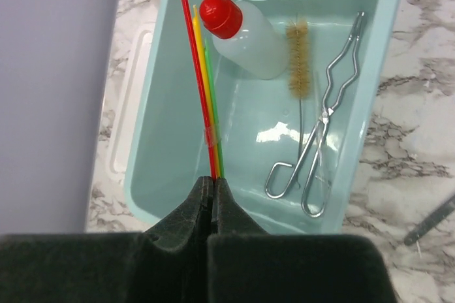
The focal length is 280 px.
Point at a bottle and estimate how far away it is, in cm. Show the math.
Location: (249, 43)
Endpoints: (226, 57), (257, 8)
Size in the image = sqrt((257 - 226)^2 + (57 - 8)^2) = 58 px
Real size ≈ 5.6 cm
Depth = focal length * real size / size in the image = 280 * 5.6 / 58 = 27.0 cm
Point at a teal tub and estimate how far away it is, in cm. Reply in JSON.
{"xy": [256, 104], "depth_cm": 38.2}
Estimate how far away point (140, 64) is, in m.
0.49
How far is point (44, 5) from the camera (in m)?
0.48
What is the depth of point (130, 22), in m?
0.52
